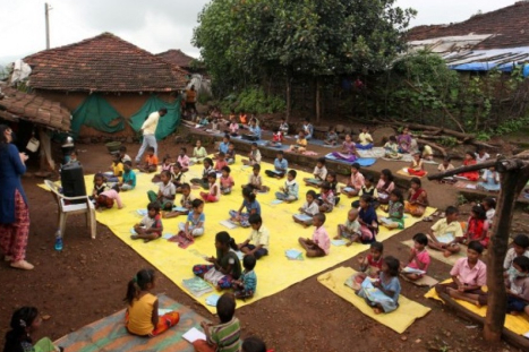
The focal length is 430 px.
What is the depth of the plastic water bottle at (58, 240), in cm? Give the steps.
Opposite edges: (59, 230), (56, 251)
True size ≈ 35.5 cm
Size in the image = √((59 − 56)² + (251 − 230)²) = 21 px
Depth = focal length × true size ÷ size in the image = 430 × 35.5 ÷ 21 = 726.9 cm
